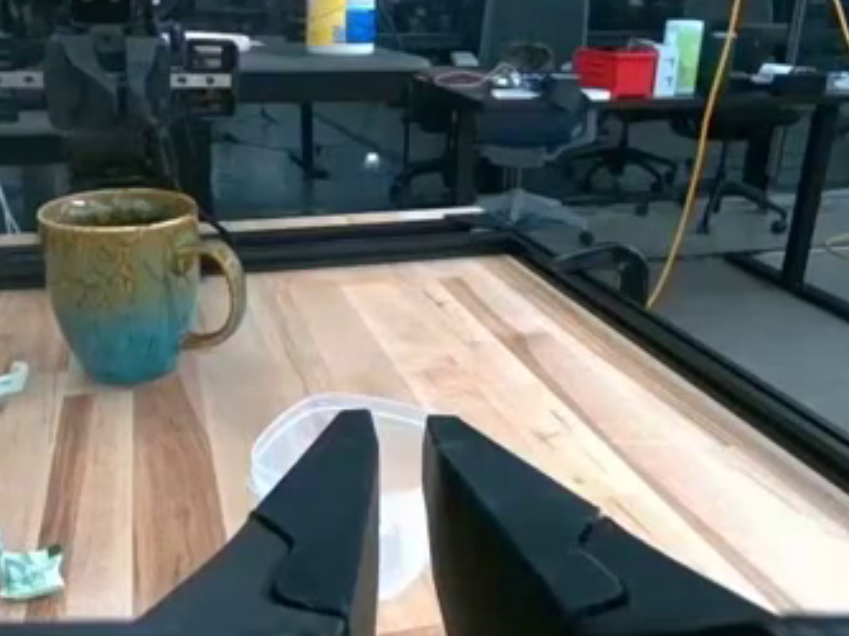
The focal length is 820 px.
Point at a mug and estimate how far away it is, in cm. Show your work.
Pixel: (123, 245)
Opposite edges: (51, 302), (236, 256)
Size in pixels = √((236 − 51)² + (302 − 256)²) = 191 px
True size ≈ 12.1 cm
Depth = focal length × true size ÷ size in pixels = 820 × 12.1 ÷ 191 = 51.9 cm
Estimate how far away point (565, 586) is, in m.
0.062
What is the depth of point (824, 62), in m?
3.454
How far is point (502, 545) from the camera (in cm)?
7.1
